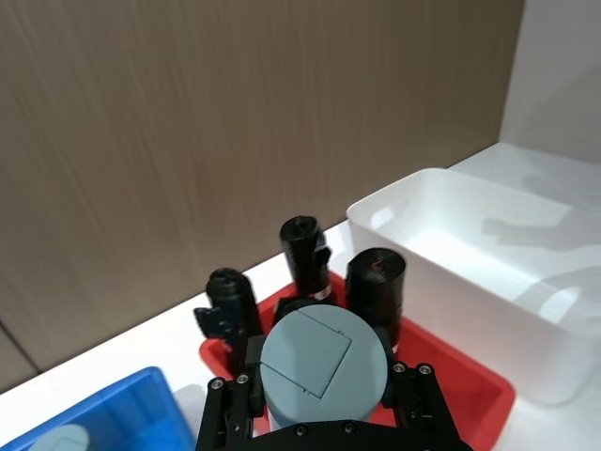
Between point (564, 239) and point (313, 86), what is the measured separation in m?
0.386

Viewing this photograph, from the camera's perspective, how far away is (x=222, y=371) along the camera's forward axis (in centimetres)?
34.5

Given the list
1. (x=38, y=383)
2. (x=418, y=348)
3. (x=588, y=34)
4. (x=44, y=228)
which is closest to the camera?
(x=418, y=348)

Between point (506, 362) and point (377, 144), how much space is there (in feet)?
1.352

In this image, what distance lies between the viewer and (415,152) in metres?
0.733

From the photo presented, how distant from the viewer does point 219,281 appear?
1.023 ft

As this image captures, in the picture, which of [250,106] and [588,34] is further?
[588,34]

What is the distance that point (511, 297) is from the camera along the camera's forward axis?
47.4 centimetres

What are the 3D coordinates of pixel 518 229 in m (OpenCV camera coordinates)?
(0.291, 0.011, 0.494)

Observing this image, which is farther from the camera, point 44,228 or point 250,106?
point 250,106

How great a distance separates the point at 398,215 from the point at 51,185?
446mm

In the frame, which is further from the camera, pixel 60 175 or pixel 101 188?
pixel 101 188

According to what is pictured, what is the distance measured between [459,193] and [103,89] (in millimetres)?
478

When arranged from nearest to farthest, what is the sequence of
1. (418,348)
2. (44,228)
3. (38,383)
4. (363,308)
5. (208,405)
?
1. (208,405)
2. (363,308)
3. (418,348)
4. (44,228)
5. (38,383)

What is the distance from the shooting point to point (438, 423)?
0.435 ft

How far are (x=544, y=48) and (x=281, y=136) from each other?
2.024 feet

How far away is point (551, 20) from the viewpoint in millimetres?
724

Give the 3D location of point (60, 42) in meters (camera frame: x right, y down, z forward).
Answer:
(-0.231, -0.171, 0.351)

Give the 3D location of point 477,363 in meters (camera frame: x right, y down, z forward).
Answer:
(0.156, 0.126, 0.326)

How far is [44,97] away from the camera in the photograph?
35.8 centimetres

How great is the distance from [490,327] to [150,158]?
1.350 feet

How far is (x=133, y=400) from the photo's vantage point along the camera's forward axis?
0.351m

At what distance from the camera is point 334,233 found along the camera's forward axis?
0.652 m
